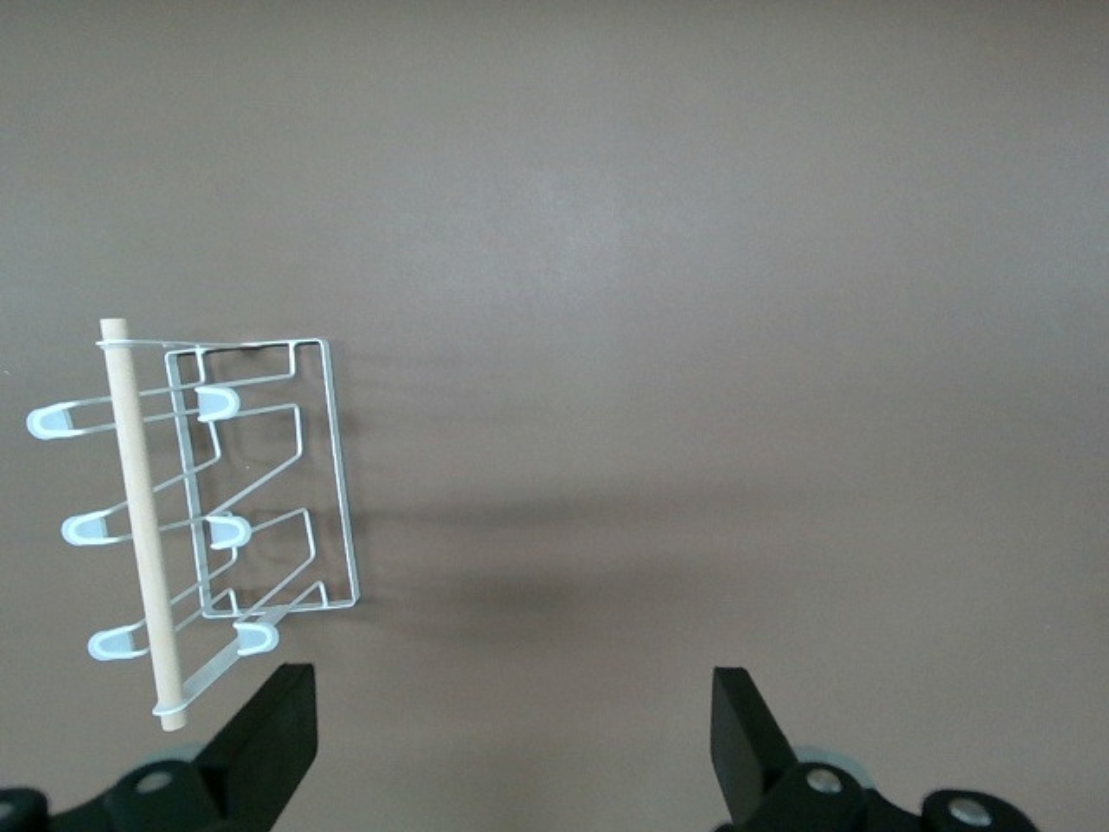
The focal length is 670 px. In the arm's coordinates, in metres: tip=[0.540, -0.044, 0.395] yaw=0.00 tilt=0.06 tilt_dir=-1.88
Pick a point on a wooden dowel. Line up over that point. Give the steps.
Wooden dowel: pixel (113, 328)
Where the gripper would land: (555, 432)
Error right in the picture ≈ -0.246 m
Error up in the picture ≈ 0.090 m
Picture right, in the arm's axes = (cos(yaw), sin(yaw)) = (cos(0.00), sin(0.00)) = (1.000, 0.000)
Picture up, in the arm's axes = (-sin(yaw), cos(yaw)) = (0.000, 1.000)
Move = error right · picture right + error up · picture up = -0.246 · (1.000, 0.000) + 0.090 · (0.000, 1.000) = (-0.246, 0.090) m
Goal = tip + move = (0.540, -0.044) + (-0.246, 0.090) = (0.294, 0.046) m
Distance to move = √((-0.246)² + 0.090²) = 0.262 m
Lined up before moving (within 0.02 m)? 0.262 ≥ 0.02, so no
